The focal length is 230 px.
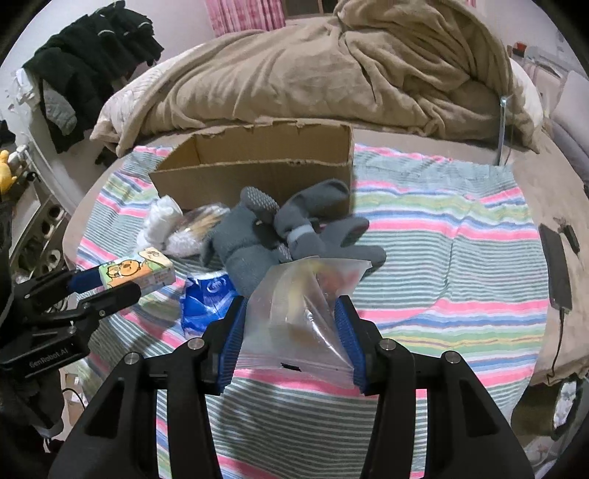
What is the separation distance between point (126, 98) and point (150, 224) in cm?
62.3

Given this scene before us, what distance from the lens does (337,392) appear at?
0.12m

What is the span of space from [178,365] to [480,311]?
0.26 m

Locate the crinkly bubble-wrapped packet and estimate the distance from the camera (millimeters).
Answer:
[199,228], 227 millimeters

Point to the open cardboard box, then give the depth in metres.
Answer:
(258, 173), 0.214 metres

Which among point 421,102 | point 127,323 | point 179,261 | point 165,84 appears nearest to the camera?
point 127,323

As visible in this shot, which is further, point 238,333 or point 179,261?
point 179,261

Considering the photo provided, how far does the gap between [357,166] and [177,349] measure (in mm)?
316

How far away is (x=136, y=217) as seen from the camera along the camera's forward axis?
343 mm

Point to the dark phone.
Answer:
[558, 269]

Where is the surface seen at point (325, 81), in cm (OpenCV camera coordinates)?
(7.0, -32.9, 38.1)

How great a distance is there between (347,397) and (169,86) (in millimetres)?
765

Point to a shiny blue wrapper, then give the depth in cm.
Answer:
(206, 299), 19.5 cm

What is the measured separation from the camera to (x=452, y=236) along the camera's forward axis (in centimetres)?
21.3

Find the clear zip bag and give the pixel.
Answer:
[302,306]

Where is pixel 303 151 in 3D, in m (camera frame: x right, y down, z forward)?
(0.018, -0.128, 0.306)

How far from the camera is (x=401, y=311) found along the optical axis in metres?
0.18

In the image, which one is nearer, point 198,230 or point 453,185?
point 198,230

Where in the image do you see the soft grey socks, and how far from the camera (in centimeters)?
[302,242], 20.0 centimeters

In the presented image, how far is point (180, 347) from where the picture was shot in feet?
0.23

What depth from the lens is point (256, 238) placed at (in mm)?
209

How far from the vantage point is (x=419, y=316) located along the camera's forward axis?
0.16 m

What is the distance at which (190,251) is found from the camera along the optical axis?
21.7 centimetres
